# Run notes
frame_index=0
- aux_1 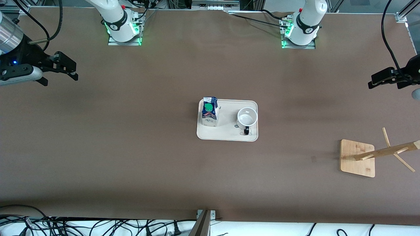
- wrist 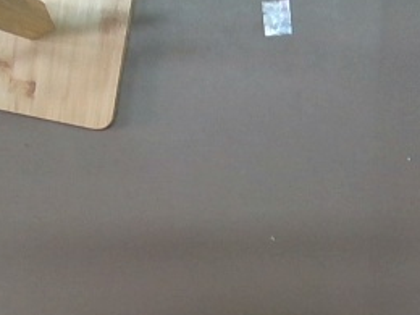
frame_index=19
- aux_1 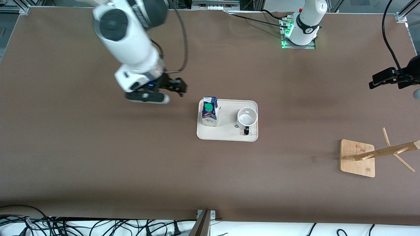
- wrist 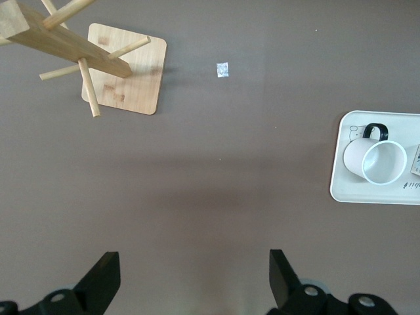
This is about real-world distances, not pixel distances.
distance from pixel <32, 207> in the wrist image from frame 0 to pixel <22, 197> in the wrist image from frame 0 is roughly 13 mm
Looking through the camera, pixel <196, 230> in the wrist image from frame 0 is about 584 mm away.
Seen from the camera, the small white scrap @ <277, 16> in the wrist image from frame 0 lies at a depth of 568 mm.
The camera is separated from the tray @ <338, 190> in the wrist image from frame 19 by 613 mm.
